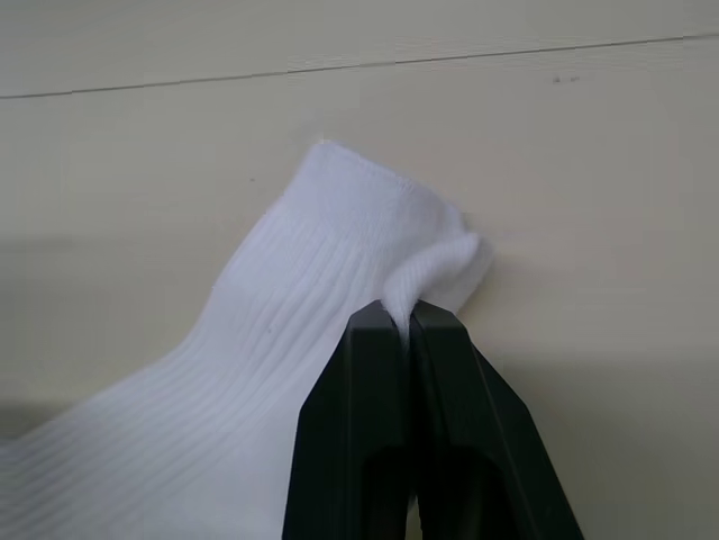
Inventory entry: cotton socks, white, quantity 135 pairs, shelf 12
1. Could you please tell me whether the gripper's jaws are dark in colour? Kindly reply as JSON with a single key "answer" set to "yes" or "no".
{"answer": "yes"}
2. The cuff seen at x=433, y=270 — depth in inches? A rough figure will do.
4 inches.
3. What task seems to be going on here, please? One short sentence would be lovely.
The gripper seems to be picking up or handling a white ribbed sock by pinching its edge.
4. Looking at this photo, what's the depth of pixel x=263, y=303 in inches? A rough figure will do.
5 inches.
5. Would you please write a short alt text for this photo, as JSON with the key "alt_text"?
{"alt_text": "Dark gripper jaws pinching the edge of a white ribbed sock on a pale surface"}
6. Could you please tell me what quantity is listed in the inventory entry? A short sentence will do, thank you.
The listed quantity is 135 pairs.
